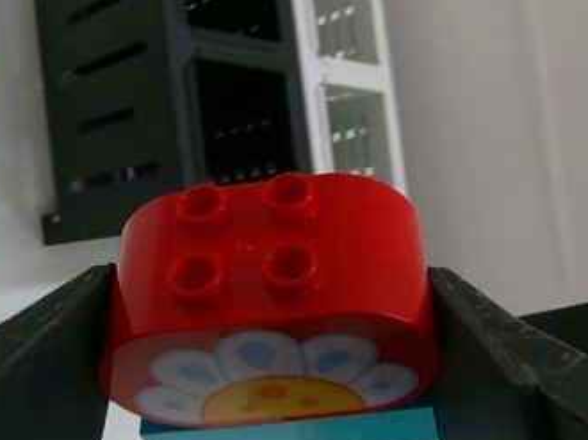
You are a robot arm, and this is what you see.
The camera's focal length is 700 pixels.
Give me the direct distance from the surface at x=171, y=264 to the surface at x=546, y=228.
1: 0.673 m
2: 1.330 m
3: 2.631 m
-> 1
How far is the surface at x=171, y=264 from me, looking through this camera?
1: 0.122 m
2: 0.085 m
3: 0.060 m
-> 1
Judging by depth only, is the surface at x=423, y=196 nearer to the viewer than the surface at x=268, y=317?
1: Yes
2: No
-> 2
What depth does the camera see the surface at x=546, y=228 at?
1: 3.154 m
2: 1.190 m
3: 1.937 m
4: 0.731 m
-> 4
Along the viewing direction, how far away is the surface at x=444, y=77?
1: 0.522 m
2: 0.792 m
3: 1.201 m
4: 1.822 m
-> 2
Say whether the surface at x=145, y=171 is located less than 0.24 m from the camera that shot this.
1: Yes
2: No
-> 2
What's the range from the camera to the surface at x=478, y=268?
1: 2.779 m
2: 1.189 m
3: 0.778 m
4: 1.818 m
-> 3
